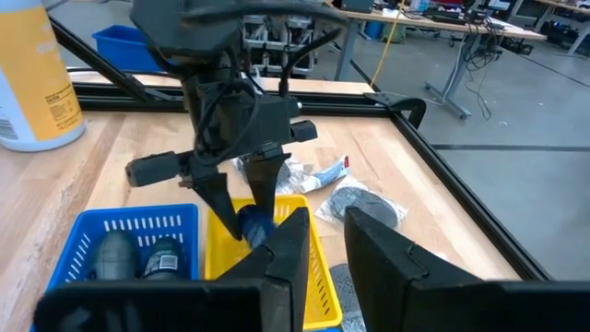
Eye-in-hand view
Say the depth of point (192,206). Use m.
Answer: Roughly 0.316 metres
Is distance camera to point (288,201) smaller than 0.8 metres? (yes/no)
Answer: Yes
If I'm looking through this camera, how far away is the bottle at pixel (253,224) (m)?
Answer: Roughly 0.273 metres
depth check: point (196,212) beyond point (119,170)? (yes/no)
Answer: No
please estimate depth for point (101,52)
Use m.
Answer: Roughly 1.900 metres
Checking: how far is the bottle at pixel (253,224) from point (483,106) (m)?
Answer: Roughly 3.425 metres
